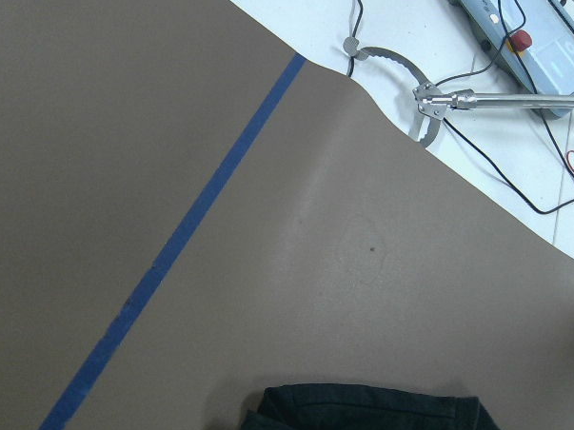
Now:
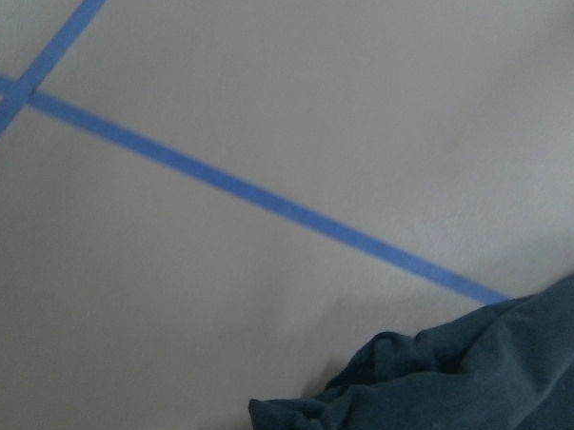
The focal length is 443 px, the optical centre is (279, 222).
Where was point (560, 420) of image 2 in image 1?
out of view
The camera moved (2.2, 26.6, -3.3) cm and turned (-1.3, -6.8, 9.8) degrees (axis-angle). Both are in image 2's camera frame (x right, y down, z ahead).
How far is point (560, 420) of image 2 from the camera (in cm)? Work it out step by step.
Same point in image 1: out of view, so can't triangulate
Depth: about 22.1 cm
